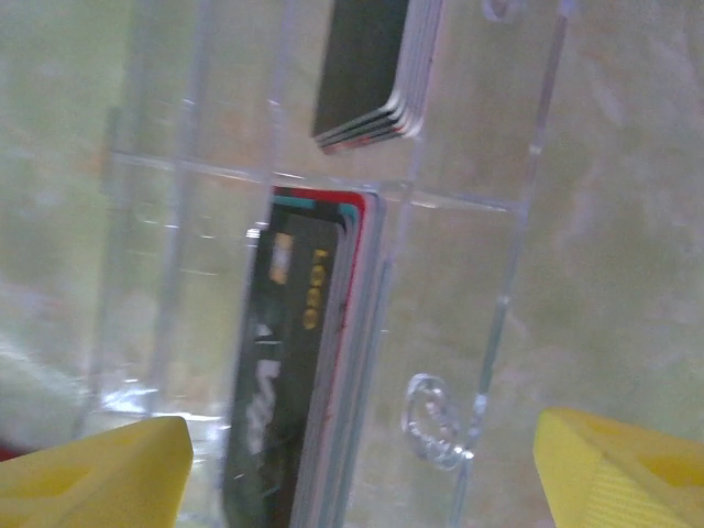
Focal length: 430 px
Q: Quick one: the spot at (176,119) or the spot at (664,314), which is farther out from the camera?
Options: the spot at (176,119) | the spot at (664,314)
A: the spot at (664,314)
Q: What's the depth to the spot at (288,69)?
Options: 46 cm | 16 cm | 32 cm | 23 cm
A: 16 cm
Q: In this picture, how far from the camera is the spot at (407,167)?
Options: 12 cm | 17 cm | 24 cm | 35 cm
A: 17 cm
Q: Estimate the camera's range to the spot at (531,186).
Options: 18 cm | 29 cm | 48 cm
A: 18 cm
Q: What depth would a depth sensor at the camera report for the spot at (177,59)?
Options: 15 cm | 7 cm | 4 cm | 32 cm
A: 15 cm
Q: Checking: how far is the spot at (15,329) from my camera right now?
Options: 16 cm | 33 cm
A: 16 cm
